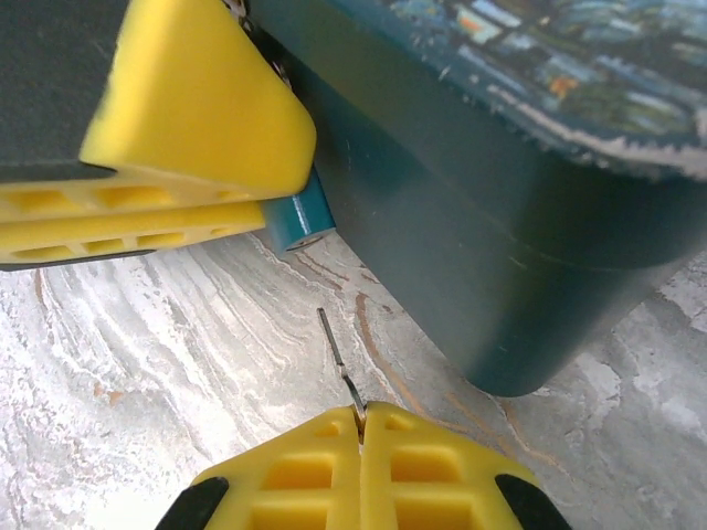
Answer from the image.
I'd like the distance from the camera to pixel <654, 433>. No need to be exact. Answer: Roughly 4 in from the viewpoint.
What is the depth value of the key near <339, 353>? No need to be exact. Answer: 5 in, roughly.
The painting-print box near <497, 221> — depth? No need to be exact. Answer: I'd say 2 in.
Give me the range from the camera to pixel <650, 326>. No need to be exact. Answer: 5 in or so.
Pick the farther one: pixel <535, 401> or the padlock near <299, 215>. Answer: Pixel <535, 401> is farther.
What's the 3D distance the padlock near <299, 215> to pixel <535, 401>? No need to be exact. Answer: Estimated: 3 in.
Checking: how far is pixel <32, 415> from my camera right now? No need to be exact. Answer: 6 in or so.
